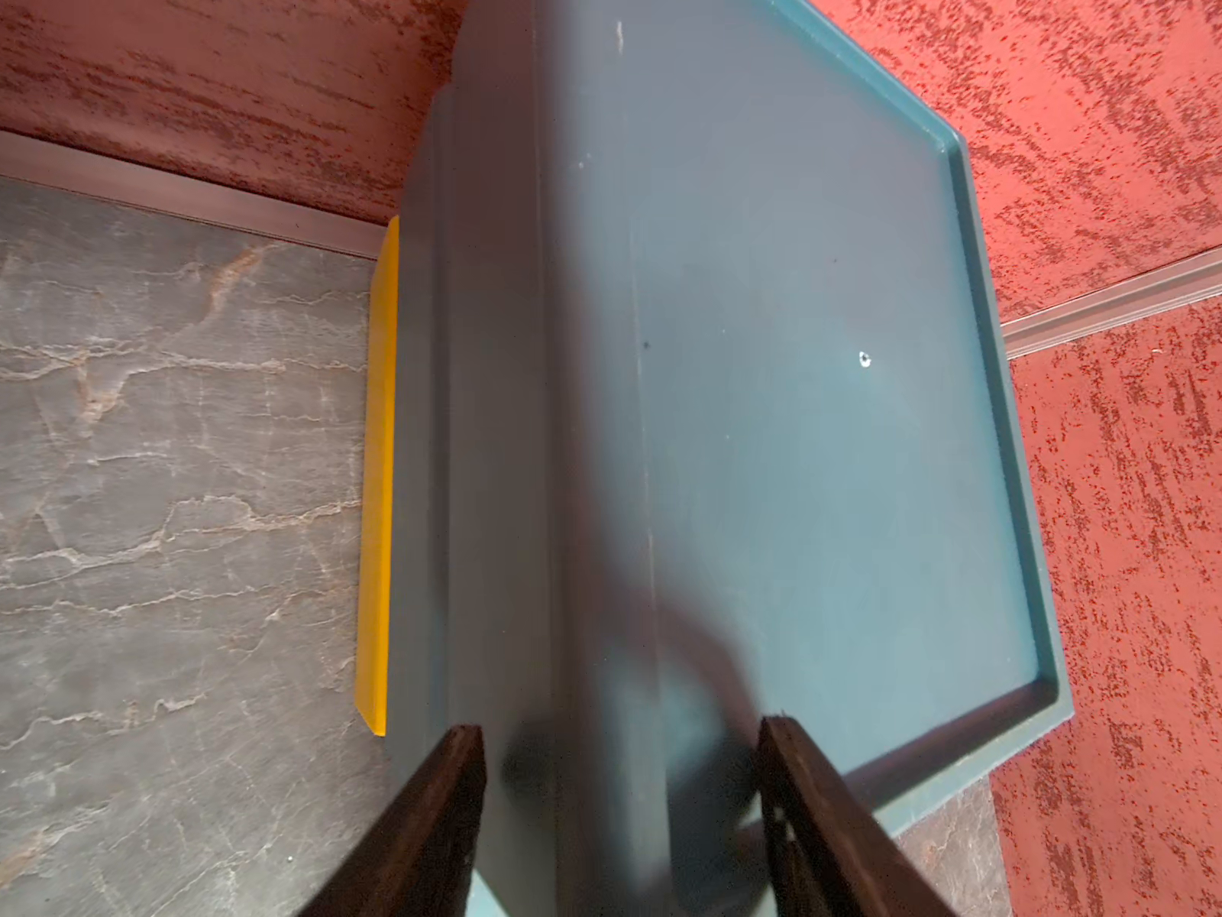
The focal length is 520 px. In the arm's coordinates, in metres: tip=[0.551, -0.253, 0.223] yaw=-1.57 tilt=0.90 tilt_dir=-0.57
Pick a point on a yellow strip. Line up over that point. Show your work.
Yellow strip: pixel (379, 354)
Spot straight below the gripper: (621, 746)
Error right in the image ≈ -0.028 m
Error up in the image ≈ 0.126 m
Image right, in the arm's axes = (cos(yaw), sin(yaw)) = (cos(-1.57), sin(-1.57)) = (0.001, -1.000)
Image up, in the arm's axes = (-sin(yaw), cos(yaw)) = (1.000, 0.001)
Move = error right · image right + error up · image up = -0.028 · (0.001, -1.000) + 0.126 · (1.000, 0.001) = (0.126, 0.028) m
New position = tip + move = (0.551, -0.253) + (0.126, 0.028) = (0.677, -0.225) m
Distance to move = √(0.126² + 0.028²) = 0.129 m
Lined up to begin with (within 0.02 m)? 0.129 ≥ 0.02, so no
